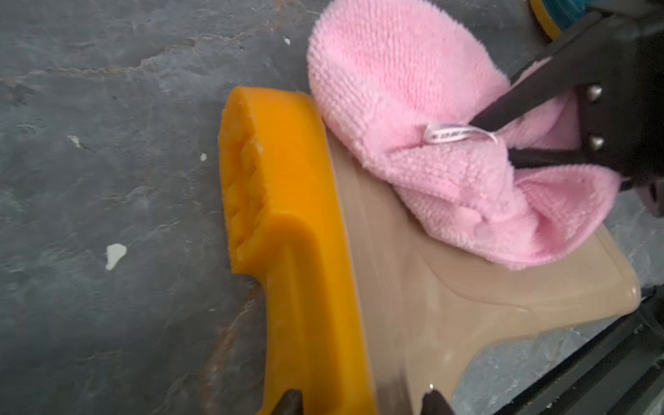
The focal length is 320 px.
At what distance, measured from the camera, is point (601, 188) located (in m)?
0.13

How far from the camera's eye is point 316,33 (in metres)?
0.14

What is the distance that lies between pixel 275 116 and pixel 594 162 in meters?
0.14

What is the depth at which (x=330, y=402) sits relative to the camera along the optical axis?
86mm

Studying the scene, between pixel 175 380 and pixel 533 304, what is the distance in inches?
7.69

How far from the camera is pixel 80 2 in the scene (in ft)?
0.56

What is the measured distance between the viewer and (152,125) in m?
0.17

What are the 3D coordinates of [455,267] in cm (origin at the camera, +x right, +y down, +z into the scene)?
(7.0, 3.2, 17.2)

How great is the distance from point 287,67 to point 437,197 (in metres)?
0.12

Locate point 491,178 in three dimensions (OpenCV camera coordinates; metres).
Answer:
(0.069, -0.012, 0.132)

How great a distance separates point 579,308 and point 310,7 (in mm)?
264

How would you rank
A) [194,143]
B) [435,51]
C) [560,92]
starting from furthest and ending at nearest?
[194,143] → [435,51] → [560,92]

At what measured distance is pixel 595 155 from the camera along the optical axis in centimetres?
12.9

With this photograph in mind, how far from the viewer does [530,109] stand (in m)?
0.14

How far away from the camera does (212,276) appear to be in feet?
0.50

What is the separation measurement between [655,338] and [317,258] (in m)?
0.34

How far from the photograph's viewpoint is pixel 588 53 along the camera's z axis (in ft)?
0.37

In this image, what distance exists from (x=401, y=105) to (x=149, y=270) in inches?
5.09

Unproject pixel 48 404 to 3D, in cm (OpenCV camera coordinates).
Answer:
(-10.1, 6.7, 12.3)

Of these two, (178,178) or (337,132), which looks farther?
(178,178)

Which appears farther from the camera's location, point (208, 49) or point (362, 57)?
point (208, 49)

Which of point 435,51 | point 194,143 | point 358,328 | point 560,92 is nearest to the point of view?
point 358,328

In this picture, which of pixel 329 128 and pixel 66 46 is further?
pixel 66 46
